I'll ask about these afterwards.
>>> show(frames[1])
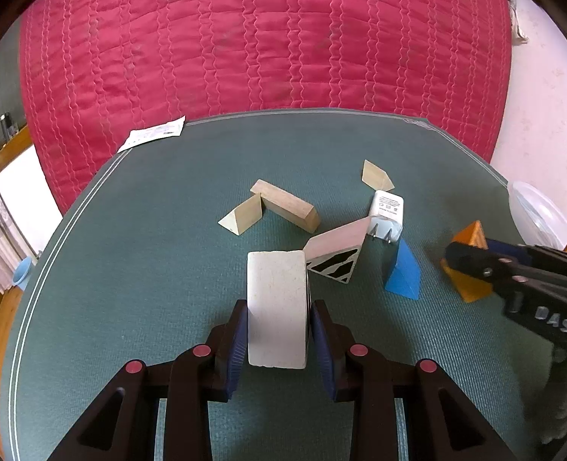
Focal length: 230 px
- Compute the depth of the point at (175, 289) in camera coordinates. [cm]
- Approximately 15.3 cm
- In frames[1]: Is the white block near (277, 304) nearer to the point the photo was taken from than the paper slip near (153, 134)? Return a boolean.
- True
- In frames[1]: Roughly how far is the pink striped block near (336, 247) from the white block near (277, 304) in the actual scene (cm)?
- Approximately 5.6 cm
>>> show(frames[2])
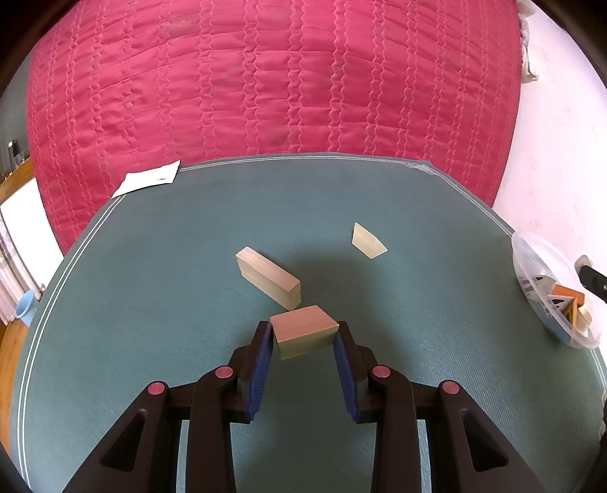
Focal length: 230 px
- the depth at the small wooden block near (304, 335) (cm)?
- Approximately 10.9 cm
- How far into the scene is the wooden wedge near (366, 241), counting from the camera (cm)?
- Approximately 22.5 cm
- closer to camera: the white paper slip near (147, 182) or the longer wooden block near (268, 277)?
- The longer wooden block
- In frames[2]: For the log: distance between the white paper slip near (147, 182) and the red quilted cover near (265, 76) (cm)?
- Approximately 33.7 cm
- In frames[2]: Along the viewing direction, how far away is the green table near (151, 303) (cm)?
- Approximately 17.6 cm
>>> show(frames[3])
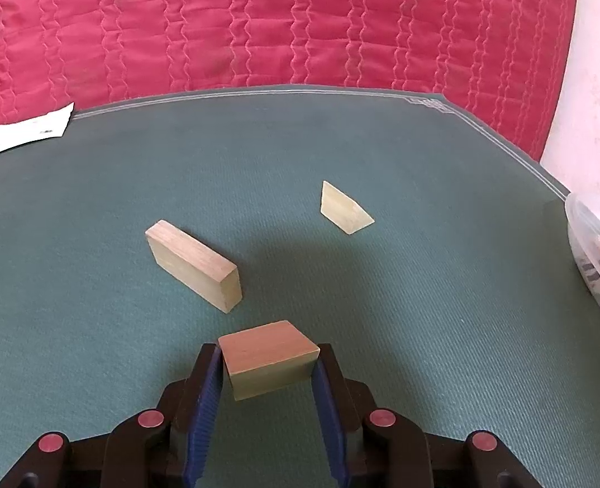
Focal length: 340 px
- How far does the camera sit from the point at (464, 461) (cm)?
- Approximately 6.5 cm
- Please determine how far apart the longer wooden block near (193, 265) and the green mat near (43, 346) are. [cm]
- Approximately 9.9 cm
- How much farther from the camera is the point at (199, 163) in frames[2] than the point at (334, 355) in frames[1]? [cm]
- 36.9 cm
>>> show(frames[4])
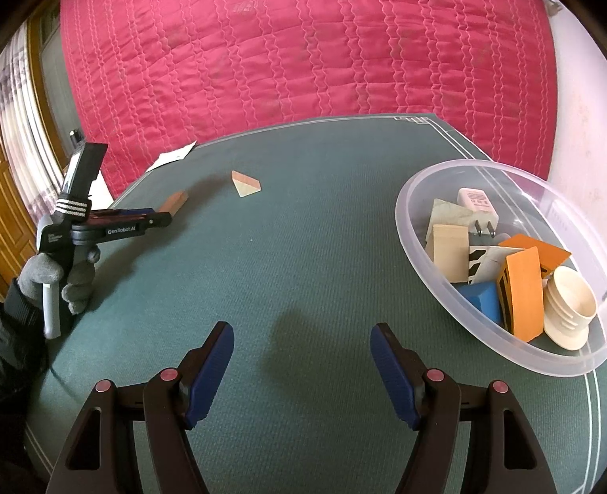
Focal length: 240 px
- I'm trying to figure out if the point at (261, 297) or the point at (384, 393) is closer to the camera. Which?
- The point at (384, 393)
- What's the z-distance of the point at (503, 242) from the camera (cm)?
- Approximately 14.1 cm
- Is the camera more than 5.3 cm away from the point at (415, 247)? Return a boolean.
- True
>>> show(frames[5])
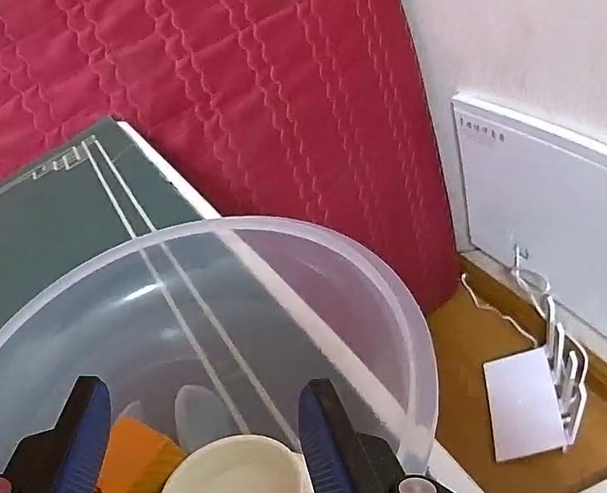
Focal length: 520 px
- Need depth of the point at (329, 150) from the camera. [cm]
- Approximately 81.3 cm
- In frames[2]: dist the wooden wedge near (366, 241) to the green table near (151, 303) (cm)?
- Approximately 21.4 cm
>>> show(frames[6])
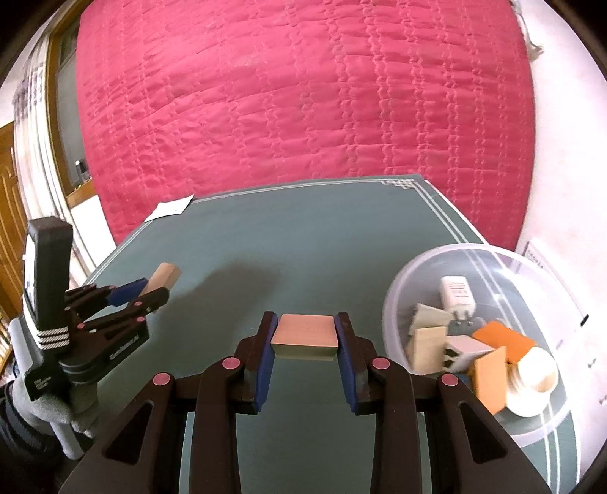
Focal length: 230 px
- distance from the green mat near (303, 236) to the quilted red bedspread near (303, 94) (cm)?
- Approximately 39.9 cm
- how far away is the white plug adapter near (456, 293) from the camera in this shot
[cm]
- Approximately 18.8 cm
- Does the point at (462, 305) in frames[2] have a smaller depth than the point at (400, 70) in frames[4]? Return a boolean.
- True
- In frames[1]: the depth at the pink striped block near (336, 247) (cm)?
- Approximately 14.2 cm
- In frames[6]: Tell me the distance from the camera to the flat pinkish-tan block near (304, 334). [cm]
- Approximately 10.3 cm
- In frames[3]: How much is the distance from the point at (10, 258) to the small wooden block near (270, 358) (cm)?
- Approximately 21.9 cm
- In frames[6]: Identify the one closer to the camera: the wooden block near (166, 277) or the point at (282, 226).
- The wooden block near (166, 277)
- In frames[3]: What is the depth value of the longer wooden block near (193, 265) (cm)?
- Approximately 16.2 cm
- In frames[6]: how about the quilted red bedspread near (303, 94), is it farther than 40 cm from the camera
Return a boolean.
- True
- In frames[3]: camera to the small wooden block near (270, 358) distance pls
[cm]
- Approximately 10.9 cm
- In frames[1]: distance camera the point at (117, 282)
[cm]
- Approximately 15.6 cm
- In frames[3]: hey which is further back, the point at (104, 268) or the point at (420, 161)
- The point at (420, 161)
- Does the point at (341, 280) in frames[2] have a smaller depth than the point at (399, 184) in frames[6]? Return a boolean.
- True
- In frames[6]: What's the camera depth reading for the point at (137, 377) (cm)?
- Approximately 17.9 cm
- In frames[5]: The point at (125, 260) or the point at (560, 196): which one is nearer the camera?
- The point at (125, 260)
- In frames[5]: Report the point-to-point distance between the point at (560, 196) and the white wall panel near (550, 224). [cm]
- Approximately 6.2 cm
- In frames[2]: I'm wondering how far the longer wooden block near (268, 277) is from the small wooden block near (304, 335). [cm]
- Approximately 7.1 cm
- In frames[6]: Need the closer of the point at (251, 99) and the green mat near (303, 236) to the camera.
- The green mat near (303, 236)
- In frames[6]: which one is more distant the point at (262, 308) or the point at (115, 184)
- The point at (115, 184)
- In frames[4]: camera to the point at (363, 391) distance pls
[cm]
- Approximately 11.0 cm
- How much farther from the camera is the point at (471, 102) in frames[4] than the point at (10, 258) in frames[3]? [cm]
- 26.2 cm
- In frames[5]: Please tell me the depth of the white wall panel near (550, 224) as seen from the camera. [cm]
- Approximately 78.0 cm
